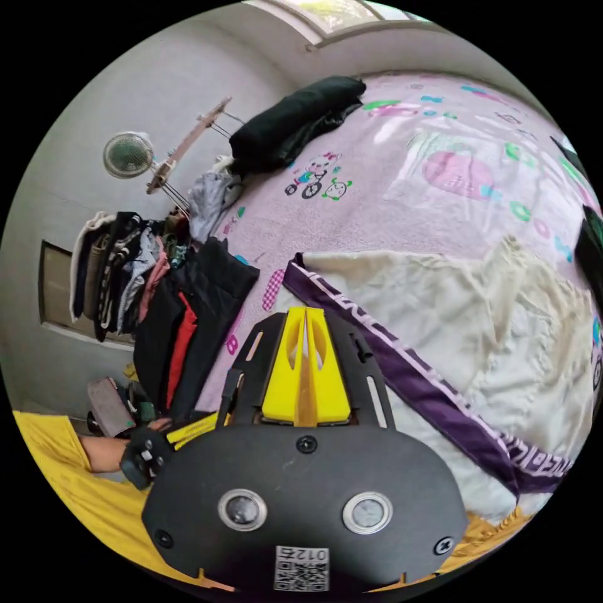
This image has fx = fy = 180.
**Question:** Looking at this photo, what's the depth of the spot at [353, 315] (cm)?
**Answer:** Roughly 19.2 centimetres.

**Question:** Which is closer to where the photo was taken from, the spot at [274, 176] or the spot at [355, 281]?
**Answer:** The spot at [355, 281].

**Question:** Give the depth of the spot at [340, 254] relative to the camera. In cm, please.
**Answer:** Roughly 21.6 centimetres.

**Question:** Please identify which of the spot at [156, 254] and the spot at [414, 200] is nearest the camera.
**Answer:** The spot at [414, 200].

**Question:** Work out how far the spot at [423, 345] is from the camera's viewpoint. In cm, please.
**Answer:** Roughly 15.1 centimetres.

